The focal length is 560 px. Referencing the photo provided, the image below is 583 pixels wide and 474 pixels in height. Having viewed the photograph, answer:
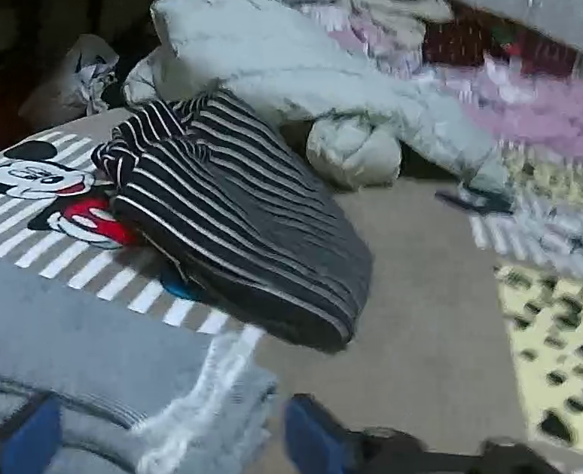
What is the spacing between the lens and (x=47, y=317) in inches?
9.45

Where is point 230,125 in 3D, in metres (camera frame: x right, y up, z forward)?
(-0.047, 0.091, 0.449)

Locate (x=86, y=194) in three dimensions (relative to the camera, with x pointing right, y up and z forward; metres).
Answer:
(-0.176, 0.038, 0.463)

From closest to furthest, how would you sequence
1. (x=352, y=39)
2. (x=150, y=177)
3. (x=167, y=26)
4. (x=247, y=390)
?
(x=247, y=390)
(x=150, y=177)
(x=167, y=26)
(x=352, y=39)

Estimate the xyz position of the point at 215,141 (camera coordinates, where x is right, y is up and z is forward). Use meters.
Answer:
(-0.059, 0.077, 0.445)

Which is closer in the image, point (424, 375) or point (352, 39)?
point (424, 375)

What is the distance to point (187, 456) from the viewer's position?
188mm

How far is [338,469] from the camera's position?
9.8cm

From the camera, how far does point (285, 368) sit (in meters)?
0.31

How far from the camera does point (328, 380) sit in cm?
30.8

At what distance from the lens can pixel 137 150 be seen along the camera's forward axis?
1.306ft

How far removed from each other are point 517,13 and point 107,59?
1.16 meters

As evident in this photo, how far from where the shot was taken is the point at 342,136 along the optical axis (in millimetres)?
583

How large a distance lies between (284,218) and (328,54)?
1.074 feet

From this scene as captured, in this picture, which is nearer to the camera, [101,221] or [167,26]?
[101,221]

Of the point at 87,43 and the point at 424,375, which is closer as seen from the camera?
the point at 424,375

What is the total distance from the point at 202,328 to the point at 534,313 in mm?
287

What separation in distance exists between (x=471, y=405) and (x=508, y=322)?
12.7 centimetres

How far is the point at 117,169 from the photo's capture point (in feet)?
1.27

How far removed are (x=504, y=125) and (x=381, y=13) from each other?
0.38 metres

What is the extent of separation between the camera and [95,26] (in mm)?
1597

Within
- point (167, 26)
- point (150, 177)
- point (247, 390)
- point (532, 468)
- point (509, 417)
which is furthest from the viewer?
point (167, 26)

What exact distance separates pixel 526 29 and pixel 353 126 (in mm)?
1155
